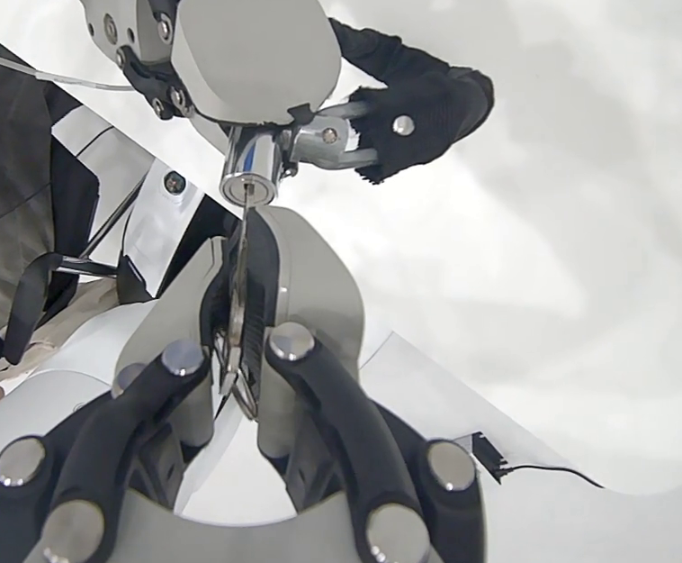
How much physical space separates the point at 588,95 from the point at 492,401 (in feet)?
1.02

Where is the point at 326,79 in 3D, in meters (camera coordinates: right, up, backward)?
(-0.005, 0.066, -0.136)

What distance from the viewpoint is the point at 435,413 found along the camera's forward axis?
1369mm

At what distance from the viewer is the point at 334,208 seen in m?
0.43

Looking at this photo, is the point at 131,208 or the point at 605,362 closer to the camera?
the point at 605,362

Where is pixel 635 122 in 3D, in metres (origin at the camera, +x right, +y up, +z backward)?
(0.220, 0.119, -0.343)

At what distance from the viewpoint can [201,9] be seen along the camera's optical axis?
11.2cm

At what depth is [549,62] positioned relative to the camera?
335 millimetres

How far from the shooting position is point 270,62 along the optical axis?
0.406ft

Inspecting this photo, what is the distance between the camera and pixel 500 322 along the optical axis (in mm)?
453

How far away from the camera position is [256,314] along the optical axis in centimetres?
10.1

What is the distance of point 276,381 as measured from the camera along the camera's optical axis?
84mm

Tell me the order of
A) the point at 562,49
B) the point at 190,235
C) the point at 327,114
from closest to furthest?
the point at 327,114
the point at 562,49
the point at 190,235

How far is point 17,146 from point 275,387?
739 mm

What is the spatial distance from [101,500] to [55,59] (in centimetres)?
53.9

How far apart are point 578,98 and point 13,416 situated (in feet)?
1.73

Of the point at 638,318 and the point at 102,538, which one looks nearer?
the point at 102,538

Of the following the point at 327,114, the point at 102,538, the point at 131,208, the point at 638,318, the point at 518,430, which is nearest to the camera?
the point at 102,538

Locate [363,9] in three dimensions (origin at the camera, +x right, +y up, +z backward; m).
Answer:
(0.020, 0.223, -0.339)

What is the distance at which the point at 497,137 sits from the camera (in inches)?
14.58

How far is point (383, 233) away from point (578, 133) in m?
0.18

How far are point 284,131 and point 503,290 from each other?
0.35 metres

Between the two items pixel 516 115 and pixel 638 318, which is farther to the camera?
pixel 638 318
